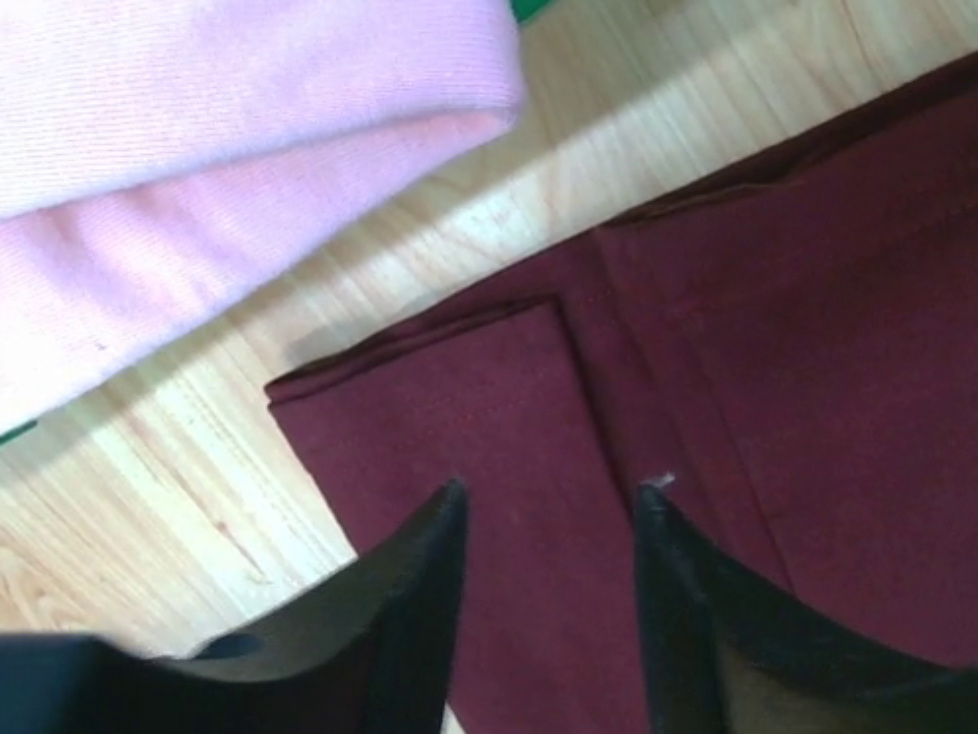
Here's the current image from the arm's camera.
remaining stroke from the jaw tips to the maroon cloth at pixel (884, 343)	3.4 cm.
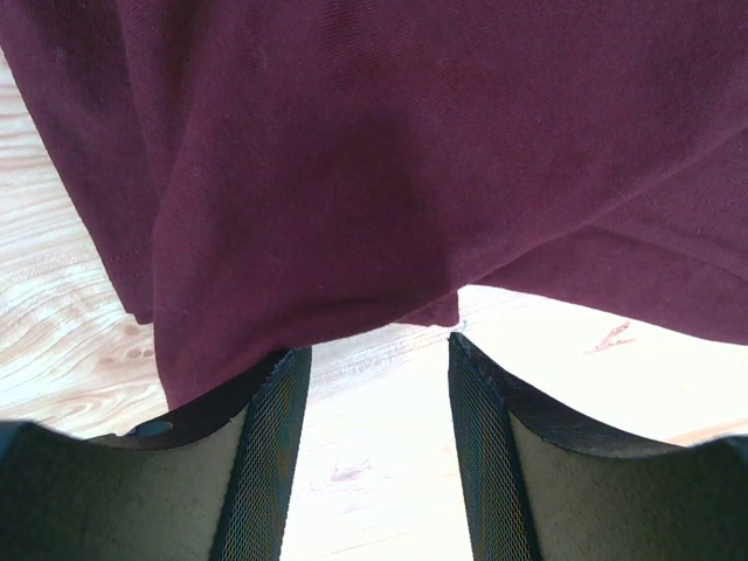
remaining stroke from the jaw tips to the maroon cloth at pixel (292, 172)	3.6 cm.
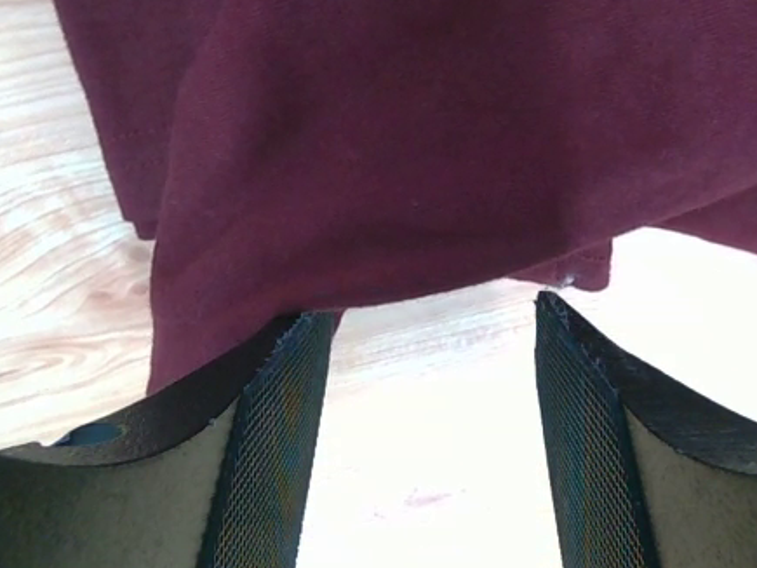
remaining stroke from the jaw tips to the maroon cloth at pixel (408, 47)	3.5 cm.
